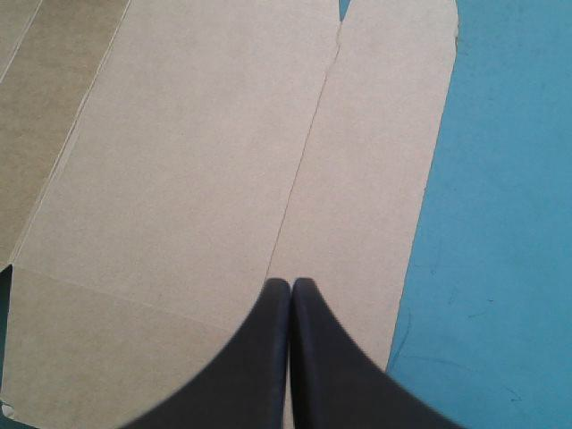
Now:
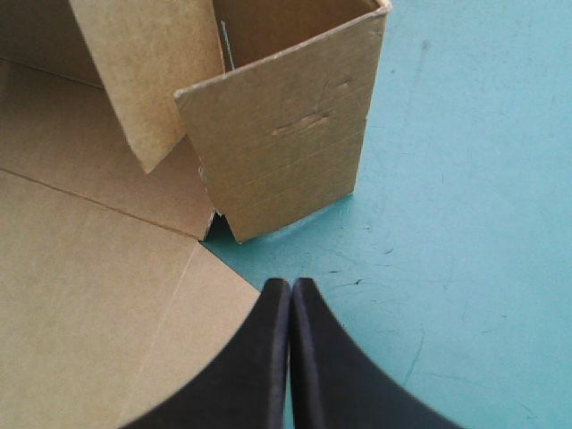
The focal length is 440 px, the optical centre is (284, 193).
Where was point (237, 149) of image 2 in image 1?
moved
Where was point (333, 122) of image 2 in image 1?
moved
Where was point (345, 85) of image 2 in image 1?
moved
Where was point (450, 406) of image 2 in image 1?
[435, 388]
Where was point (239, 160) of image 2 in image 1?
moved
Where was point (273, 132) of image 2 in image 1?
moved
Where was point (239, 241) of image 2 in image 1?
moved
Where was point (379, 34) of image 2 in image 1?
moved
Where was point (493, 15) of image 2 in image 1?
out of view
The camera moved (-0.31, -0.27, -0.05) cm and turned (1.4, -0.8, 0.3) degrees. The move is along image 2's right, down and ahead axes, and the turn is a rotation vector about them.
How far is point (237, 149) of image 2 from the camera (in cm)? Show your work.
In image 1: it moved, so can't triangulate
Estimated depth: about 22.1 cm
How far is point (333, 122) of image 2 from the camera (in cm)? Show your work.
In image 1: it moved, so can't triangulate
Estimated depth: about 23.9 cm
